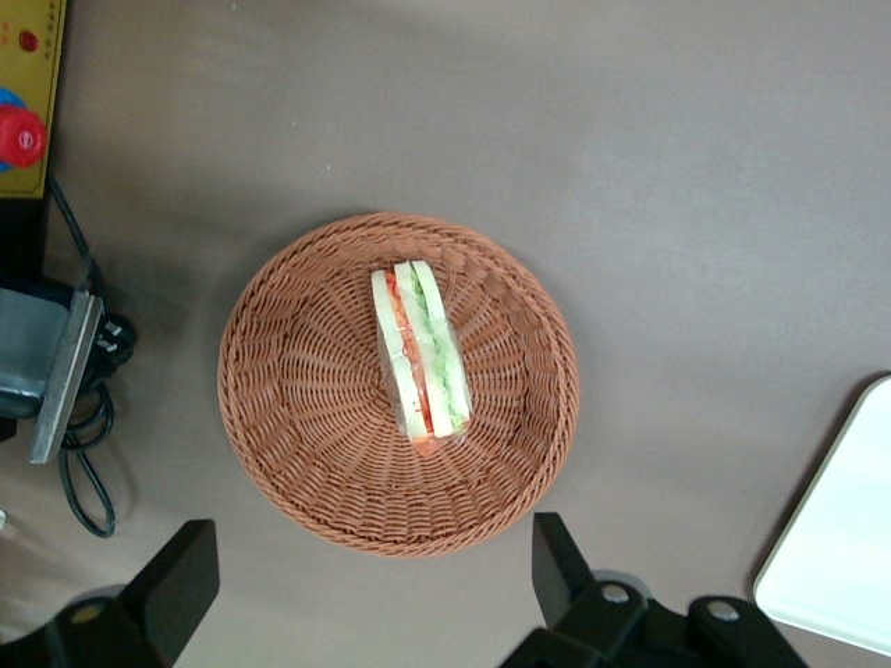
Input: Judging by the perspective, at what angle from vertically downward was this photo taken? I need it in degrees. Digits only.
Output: 14
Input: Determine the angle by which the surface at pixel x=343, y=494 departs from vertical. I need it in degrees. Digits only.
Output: 33
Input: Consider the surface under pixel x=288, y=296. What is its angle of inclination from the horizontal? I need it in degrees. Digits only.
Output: 61
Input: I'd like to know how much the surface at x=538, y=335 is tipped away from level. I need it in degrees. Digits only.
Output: 63
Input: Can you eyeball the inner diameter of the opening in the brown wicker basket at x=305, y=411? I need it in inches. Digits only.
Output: 11
